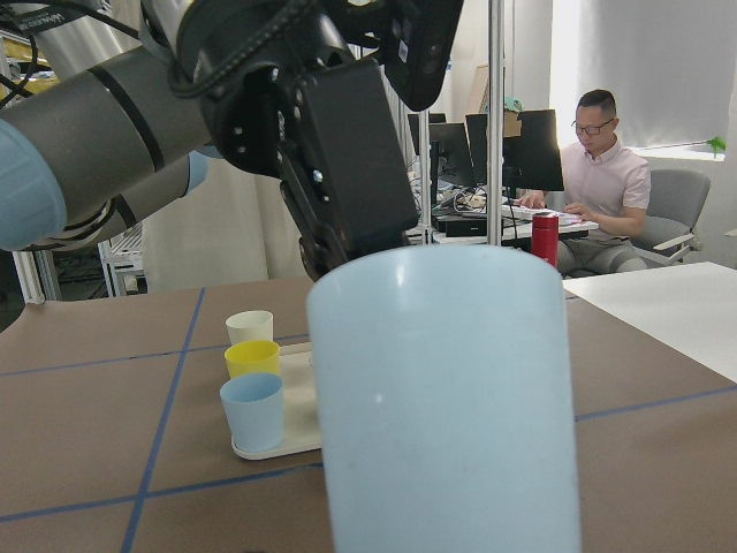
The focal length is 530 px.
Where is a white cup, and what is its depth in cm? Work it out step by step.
Pixel: (249, 325)
Edge pixels: (227, 329), (272, 324)
Apparent size = √((272 − 227)² + (329 − 324)²) = 45 px
Actual size ≈ 7.1 cm
Distance from the camera = focal length × actual size ÷ apparent size = 530 × 7.1 ÷ 45 = 83.6 cm
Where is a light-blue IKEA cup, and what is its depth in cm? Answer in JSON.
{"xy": [441, 362], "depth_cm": 14.2}
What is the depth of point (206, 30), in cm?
24.9
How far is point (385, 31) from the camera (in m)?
0.308
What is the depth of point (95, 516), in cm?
57.4
